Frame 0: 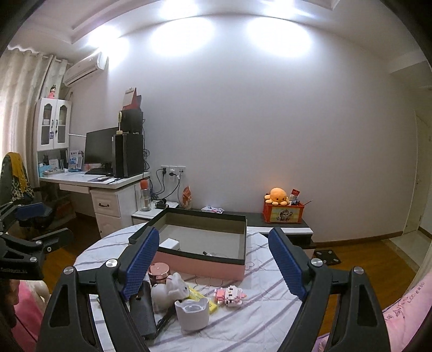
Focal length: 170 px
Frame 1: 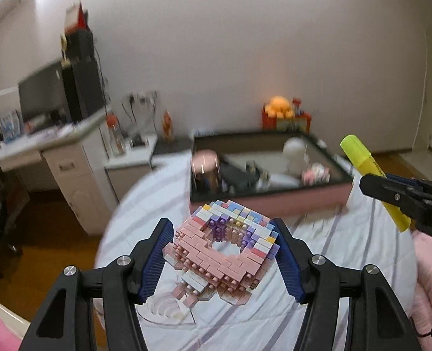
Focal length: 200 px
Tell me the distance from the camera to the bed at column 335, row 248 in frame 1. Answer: Depth: 0.23 m.
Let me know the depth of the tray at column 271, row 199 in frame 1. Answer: 0.28 m, roughly.
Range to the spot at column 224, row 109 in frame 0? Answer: Maybe 1.35 m.
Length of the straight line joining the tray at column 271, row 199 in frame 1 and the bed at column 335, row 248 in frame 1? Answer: Roughly 0.12 m.
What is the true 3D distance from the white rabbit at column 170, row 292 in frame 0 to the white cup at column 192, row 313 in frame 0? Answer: I'd say 0.06 m.
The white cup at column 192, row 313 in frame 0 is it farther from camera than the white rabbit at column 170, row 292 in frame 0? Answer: no
